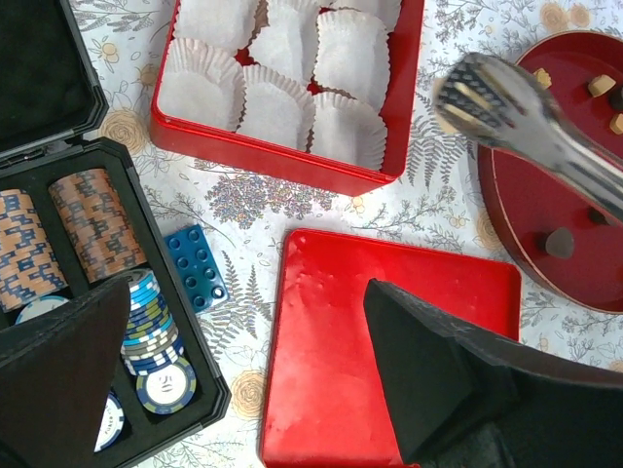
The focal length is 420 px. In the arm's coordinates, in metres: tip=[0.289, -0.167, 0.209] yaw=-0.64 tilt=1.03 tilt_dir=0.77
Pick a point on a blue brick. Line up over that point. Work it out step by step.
Blue brick: at (196, 268)
Spot straight below the gripper: (189, 294)
Error right in the image ~ 0.004 m
Error up in the image ~ 0.019 m
Image right, in the arm's axes = (cos(yaw), sin(yaw)) = (cos(-0.64), sin(-0.64)) = (0.802, -0.597)
Image up, in the arm's axes = (-sin(yaw), cos(yaw)) = (0.597, 0.802)
Move = error right * image right + error up * image up = 0.004 * (0.802, -0.597) + 0.019 * (0.597, 0.802) = (0.015, 0.013) m
Goal = tip + move = (0.289, -0.167) + (0.015, 0.013) = (0.304, -0.154) m
Length of the move = sqrt(0.015**2 + 0.013**2) = 0.01985 m
Lined up before the move (within 0.02 m)? 0.01985 < 0.02, so yes
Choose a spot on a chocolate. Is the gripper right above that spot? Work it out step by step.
Chocolate: at (560, 243)
Spot straight below the gripper: (189, 294)
Error right in the image ~ 0.366 m
Error up in the image ~ 0.051 m
Image right, in the arm's axes = (cos(yaw), sin(yaw)) = (cos(-0.64), sin(-0.64)) = (0.802, -0.597)
Image up, in the arm's axes = (-sin(yaw), cos(yaw)) = (0.597, 0.802)
Move = error right * image right + error up * image up = 0.366 * (0.802, -0.597) + 0.051 * (0.597, 0.802) = (0.324, -0.178) m
Goal = tip + move = (0.289, -0.167) + (0.324, -0.178) = (0.613, -0.345) m
Length of the move = sqrt(0.324**2 + (-0.178)**2) = 0.370 m
Lined up (within 0.02 m)? 0.370 >= 0.02, so no
